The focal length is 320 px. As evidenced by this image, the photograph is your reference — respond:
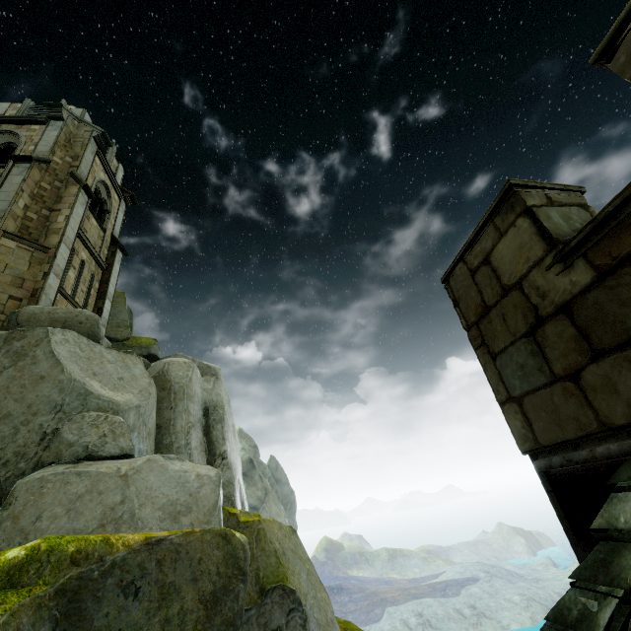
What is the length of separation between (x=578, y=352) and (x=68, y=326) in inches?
535

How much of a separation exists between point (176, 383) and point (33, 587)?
1172cm

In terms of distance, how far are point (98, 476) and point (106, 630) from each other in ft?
17.8

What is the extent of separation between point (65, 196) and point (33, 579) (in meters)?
17.7

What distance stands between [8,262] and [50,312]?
323cm

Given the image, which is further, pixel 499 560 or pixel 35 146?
pixel 499 560

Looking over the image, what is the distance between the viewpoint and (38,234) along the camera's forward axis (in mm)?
13547

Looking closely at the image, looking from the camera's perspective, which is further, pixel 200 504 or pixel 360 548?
pixel 360 548

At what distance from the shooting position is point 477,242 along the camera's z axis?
309cm

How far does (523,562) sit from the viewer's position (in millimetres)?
69625

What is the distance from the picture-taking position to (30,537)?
228 inches

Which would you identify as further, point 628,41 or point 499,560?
point 499,560

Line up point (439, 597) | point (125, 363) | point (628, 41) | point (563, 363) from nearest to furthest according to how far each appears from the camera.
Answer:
point (628, 41), point (563, 363), point (125, 363), point (439, 597)

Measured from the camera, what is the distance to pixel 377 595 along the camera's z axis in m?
49.1

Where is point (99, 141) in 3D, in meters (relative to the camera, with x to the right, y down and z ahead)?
(-12.45, -10.01, 18.16)

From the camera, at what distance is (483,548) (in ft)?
250

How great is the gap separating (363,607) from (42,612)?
2409 inches

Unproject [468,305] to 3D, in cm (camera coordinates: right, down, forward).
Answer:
(160, -11, 330)

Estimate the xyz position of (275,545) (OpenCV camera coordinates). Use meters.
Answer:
(-1.34, 7.74, 10.61)

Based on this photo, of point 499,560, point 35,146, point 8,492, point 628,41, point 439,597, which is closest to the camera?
point 628,41

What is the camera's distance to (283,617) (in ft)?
30.3

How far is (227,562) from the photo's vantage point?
336 cm

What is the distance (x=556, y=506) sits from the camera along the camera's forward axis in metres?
2.53
